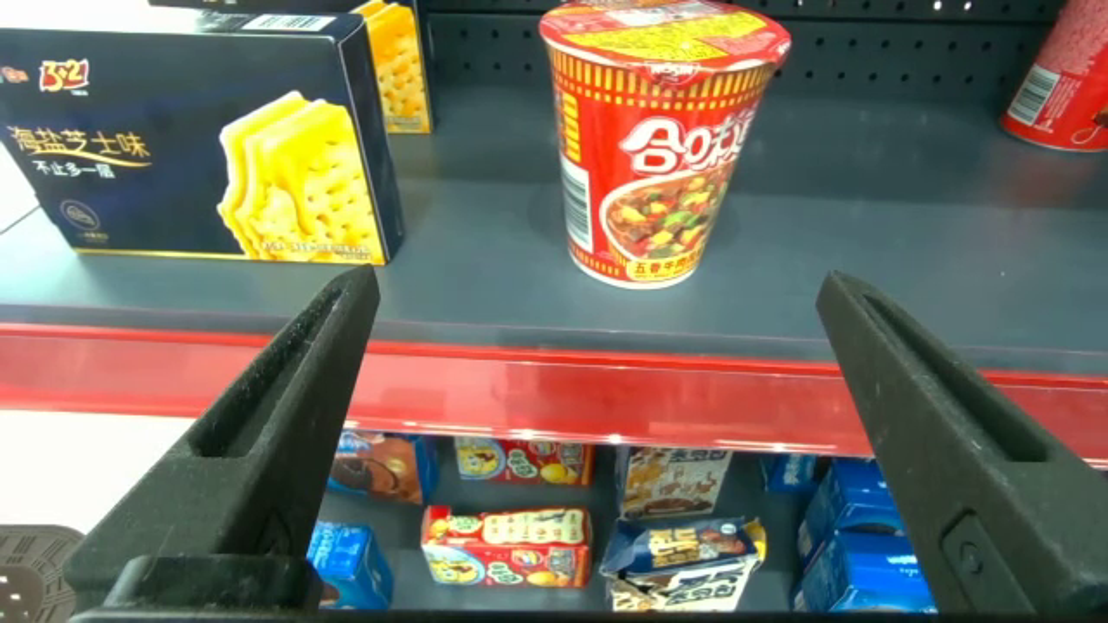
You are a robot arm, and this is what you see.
Q1. What's the biggest dimension of the cracker box at column 513, row 547?
Options: 14.8cm | 30.7cm | 7.2cm | 63.3cm
A1. 14.8cm

Q2. How much distance separates the camera from the noodle cup?
Options: 5.4cm | 9.9cm | 18.0cm
A2. 18.0cm

